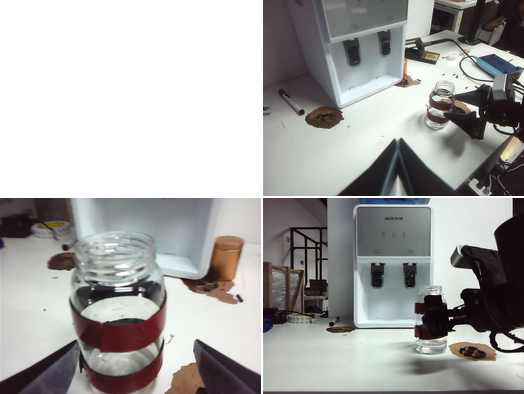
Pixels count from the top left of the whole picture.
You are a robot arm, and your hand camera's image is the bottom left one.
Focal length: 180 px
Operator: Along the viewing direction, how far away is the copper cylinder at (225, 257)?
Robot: 305 mm.
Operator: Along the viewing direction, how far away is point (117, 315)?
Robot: 97 mm.
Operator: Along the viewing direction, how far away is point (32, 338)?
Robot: 219 mm.
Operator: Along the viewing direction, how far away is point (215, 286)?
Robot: 317 mm.
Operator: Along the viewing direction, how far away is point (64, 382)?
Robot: 92 mm.
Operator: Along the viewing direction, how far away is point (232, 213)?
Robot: 456 mm.
